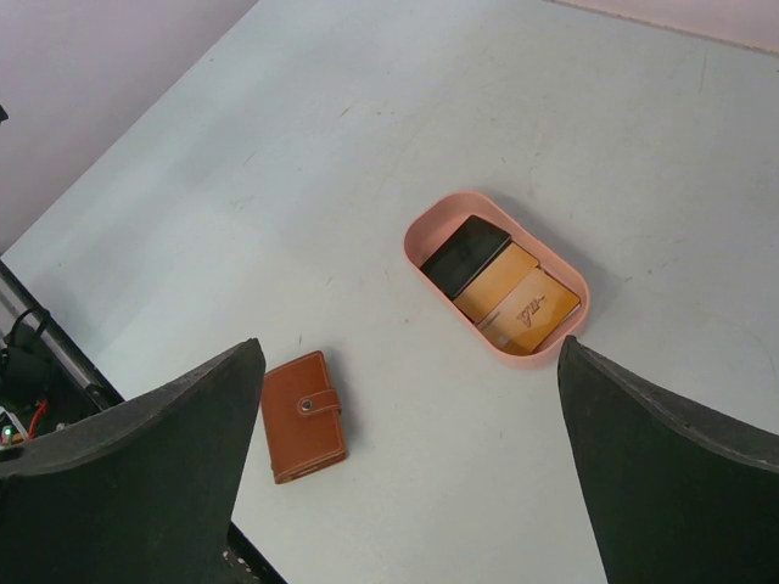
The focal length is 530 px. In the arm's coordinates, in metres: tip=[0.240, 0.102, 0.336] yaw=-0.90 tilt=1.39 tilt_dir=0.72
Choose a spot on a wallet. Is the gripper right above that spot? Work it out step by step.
Wallet: at (301, 406)
Going straight down, the gripper lands at: (513, 494)
Error right in the image ≈ -0.184 m
Error up in the image ≈ 0.078 m
Image right, in the arm's axes = (cos(yaw), sin(yaw)) = (cos(-0.90), sin(-0.90)) = (0.622, -0.783)
Image up, in the arm's axes = (-sin(yaw), cos(yaw)) = (0.783, 0.622)
Move = error right × image right + error up × image up = -0.184 × (0.622, -0.783) + 0.078 × (0.783, 0.622) = (-0.053, 0.193) m
New position = tip + move = (0.240, 0.102) + (-0.053, 0.193) = (0.187, 0.295) m
Distance to move = √((-0.053)² + 0.193²) = 0.200 m
Lined up (within 0.02 m)? 0.200 ≥ 0.02, so no
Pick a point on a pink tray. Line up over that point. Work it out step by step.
Pink tray: at (441, 219)
Going straight down, the gripper lands at: (513, 494)
Error right in the image ≈ -0.048 m
Error up in the image ≈ 0.266 m
Image right, in the arm's axes = (cos(yaw), sin(yaw)) = (cos(-0.90), sin(-0.90)) = (0.622, -0.783)
Image up, in the arm's axes = (-sin(yaw), cos(yaw)) = (0.783, 0.622)
Move = error right × image right + error up × image up = -0.048 × (0.622, -0.783) + 0.266 × (0.783, 0.622) = (0.178, 0.203) m
New position = tip + move = (0.240, 0.102) + (0.178, 0.203) = (0.418, 0.305) m
Distance to move = √(0.178² + 0.203²) = 0.270 m
Lined up already (within 0.02 m)? 0.270 ≥ 0.02, so no
